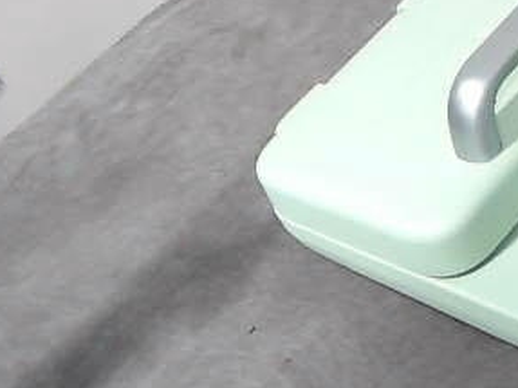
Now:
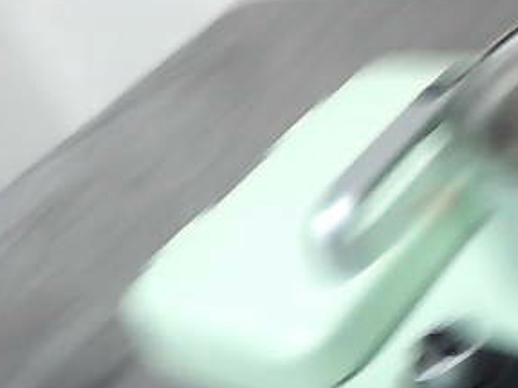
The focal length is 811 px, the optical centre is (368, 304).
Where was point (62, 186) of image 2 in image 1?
[178, 41]
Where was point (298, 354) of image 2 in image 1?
[433, 237]
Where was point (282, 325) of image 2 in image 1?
[416, 205]
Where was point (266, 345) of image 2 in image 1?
[398, 225]
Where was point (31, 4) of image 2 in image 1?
out of view
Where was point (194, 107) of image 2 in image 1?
out of view
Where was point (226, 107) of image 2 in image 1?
out of view
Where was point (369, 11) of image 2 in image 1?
out of view
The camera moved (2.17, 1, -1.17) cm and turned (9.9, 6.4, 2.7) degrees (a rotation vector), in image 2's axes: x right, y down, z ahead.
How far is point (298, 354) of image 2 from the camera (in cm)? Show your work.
In image 1: (433, 237)
Lens distortion: small
Without the rotation = (433, 237) rotated by (-9.9, -6.4, -2.7) degrees = (342, 377)
Disparity in x = 342 - 298 = 44 px
Pixels from centre = 342 - 368 = -26 px
Depth = (focal length * move right - pixels from centre * move ahead) / disparity = (811 * 2.17 - (-26) * (-1.17)) / 44 = (1759.87 - 30.42) / 44 = 1729.45 / 44 = 39.3 cm
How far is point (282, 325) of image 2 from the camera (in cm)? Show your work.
In image 1: (416, 205)
Lens distortion: small
Without the rotation = (416, 205) rotated by (-9.9, -6.4, -2.7) degrees = (324, 346)
Disparity in x = 324 - 282 = 42 px
Pixels from centre = 324 - 368 = -44 px
Depth = (focal length * move right - pixels from centre * move ahead) / disparity = (811 * 2.17 - (-44) * (-1.17)) / 42 = (1759.87 - 51.48) / 42 = 1708.39 / 42 = 40.7 cm
